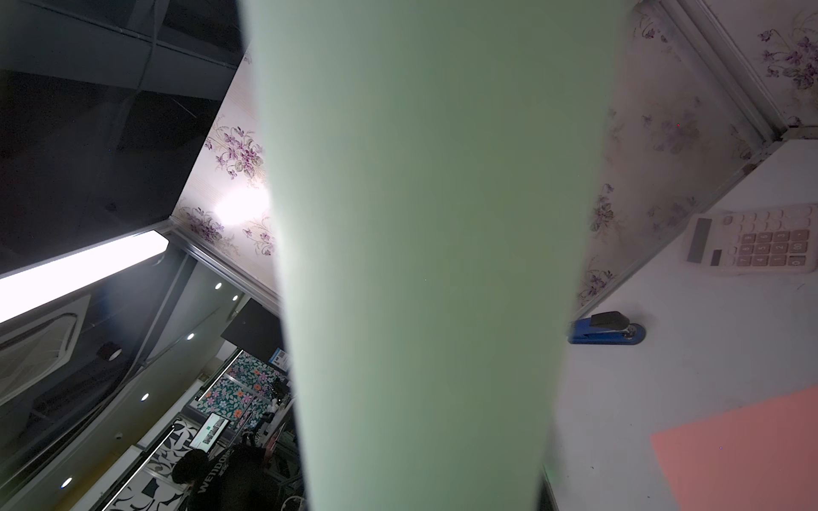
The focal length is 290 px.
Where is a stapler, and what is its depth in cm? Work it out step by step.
Position in the image: (603, 328)
Opposite edges: (607, 344), (608, 312)
Apparent span = √((608 − 607)² + (344 − 312)²) = 32 px
True span ≈ 6.6 cm
Depth = focal length × true span ÷ apparent span = 290 × 6.6 ÷ 32 = 59.8 cm
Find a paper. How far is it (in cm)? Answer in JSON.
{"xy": [739, 460], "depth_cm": 35.4}
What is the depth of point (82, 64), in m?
1.68
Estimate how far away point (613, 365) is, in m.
0.55
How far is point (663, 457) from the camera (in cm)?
41.3
